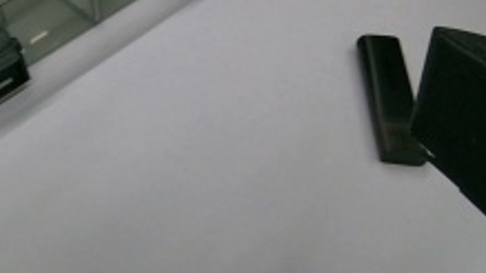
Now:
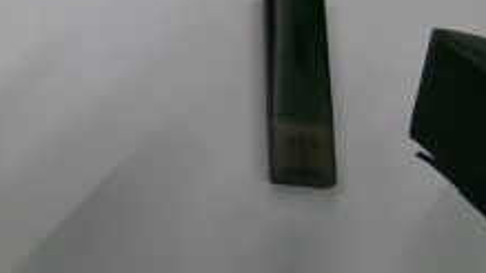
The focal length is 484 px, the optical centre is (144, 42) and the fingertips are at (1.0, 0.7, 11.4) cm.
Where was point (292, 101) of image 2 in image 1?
[390, 108]
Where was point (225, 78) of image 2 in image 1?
[337, 98]
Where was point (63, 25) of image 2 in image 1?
[214, 61]
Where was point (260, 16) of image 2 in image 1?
[356, 59]
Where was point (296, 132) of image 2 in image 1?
[395, 127]
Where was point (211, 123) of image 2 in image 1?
[332, 125]
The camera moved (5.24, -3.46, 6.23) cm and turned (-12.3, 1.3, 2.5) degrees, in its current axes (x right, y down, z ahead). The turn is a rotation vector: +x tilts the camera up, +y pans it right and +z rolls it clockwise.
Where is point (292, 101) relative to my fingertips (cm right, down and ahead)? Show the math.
In image 1: (390, 108)
Lens distortion: small
With the camera's turn undone = (390, 108) rotated by (12.3, -1.3, -2.5) degrees = (376, -7)
Parallax in y = -7 - 101 = -108 px
Pixels from centre = -7 - 42 = -49 px
Depth = (focal length · move down - pixels from centre · move ahead) / parallax = (484 · (-3.46) - (-49) · 6.23) / (-108) = (-1674.64 - (-305.27)) / (-108) = -1369.37 / (-108) = 12.7 cm
Right of the camera = (x - centre x) · depth / focal length = (292 - 144) · 12.7 / 484 = 3.9 cm
Down from the camera = (y - centre y) · depth / focal length = (101 - 42) · 12.7 / 484 = 1.5 cm
Offset = (right, down, depth) - fingertips = (3.9, 1.5, 12.7) - (1.0, 0.7, 11.4) = (2.9, 0.8, 1.3) cm
If I closed now, would that point be between the fingertips? maybe
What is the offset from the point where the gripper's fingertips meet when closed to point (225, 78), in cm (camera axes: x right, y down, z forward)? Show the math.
In image 1: (337, 98)
Lens distortion: small
With the camera's turn undone = (337, 98) rotated by (12.3, -1.3, -2.5) degrees = (324, -15)
Parallax in x = 324 - 225 = 99 px
Pixels from centre = 324 - 144 = 180 px
Depth = (focal length · move right - pixels from centre · move ahead) / parallax = (484 · 5.24 - 180 · 6.23) / 99 = (2536.16 - 1121.4) / 99 = 1414.76 / 99 = 14.3 cm
Right of the camera = (x - centre x) · depth / focal length = (225 - 144) · 14.3 / 484 = 2.4 cm
Down from the camera = (y - centre y) · depth / focal length = (78 - 42) · 14.3 / 484 = 1.1 cm
Offset = (right, down, depth) - fingertips = (2.4, 1.1, 14.3) - (1.0, 0.7, 11.4) = (1.4, 0.4, 2.9) cm
If I closed now, would that point be between the fingertips? no
